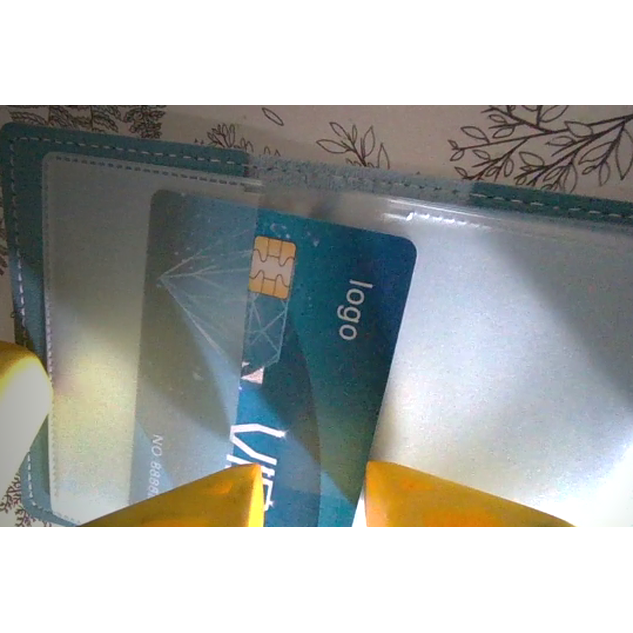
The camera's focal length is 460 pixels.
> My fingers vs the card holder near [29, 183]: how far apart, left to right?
2.8 inches to the left.
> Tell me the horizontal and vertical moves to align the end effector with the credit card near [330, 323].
0.1 inches to the right / 1.2 inches up.
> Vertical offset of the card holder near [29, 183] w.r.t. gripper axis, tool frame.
2.1 inches up.
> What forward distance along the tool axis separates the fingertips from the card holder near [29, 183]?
About 1.8 inches.
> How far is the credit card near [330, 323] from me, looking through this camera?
About 3.6 inches.
